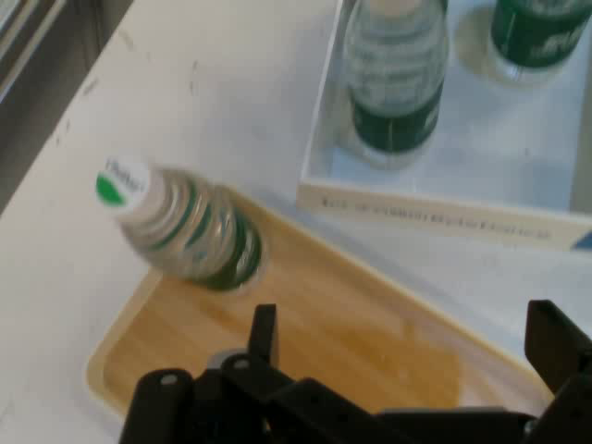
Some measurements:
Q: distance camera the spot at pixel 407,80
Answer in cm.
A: 32.2 cm
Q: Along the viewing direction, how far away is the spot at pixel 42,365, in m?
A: 0.459 m
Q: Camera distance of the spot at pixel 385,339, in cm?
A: 40.2 cm
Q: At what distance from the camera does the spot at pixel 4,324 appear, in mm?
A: 476 mm
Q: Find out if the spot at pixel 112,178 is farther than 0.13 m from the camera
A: yes
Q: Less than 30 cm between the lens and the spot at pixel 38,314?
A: no
